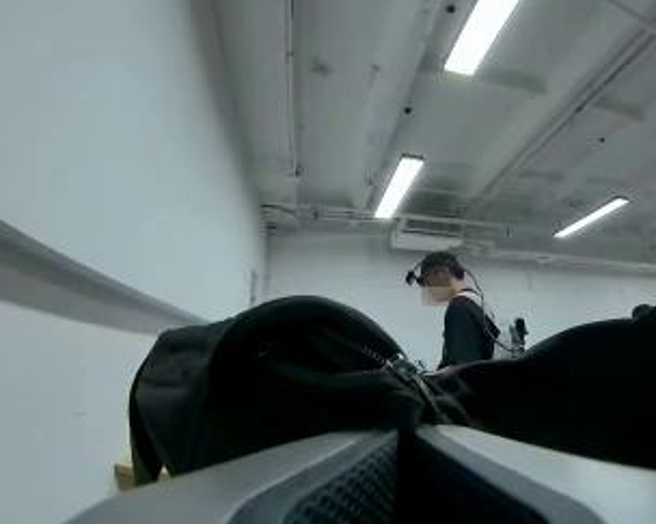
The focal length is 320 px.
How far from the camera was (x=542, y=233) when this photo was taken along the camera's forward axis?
149.70 inches

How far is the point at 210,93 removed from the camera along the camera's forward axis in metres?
1.859

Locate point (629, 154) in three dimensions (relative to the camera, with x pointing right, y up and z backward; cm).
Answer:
(345.2, 131.9, -271.2)

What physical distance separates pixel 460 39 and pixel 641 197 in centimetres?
444.8

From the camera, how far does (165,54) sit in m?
1.246

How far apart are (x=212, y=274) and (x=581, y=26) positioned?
3115 mm

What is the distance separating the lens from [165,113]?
4.493 ft

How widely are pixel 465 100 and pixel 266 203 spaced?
239.0 centimetres

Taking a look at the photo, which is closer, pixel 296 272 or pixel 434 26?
pixel 434 26

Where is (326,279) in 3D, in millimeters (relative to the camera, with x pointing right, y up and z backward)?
(-19, -222, -4226)

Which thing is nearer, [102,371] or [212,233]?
[102,371]

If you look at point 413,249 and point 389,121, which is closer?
point 389,121

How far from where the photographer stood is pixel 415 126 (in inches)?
110.77

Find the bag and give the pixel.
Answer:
[272, 365]

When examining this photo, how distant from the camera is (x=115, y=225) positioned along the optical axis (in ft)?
3.646

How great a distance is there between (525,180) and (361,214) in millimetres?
2151

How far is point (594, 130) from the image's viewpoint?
2.540 meters

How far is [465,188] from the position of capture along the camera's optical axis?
3.716 m
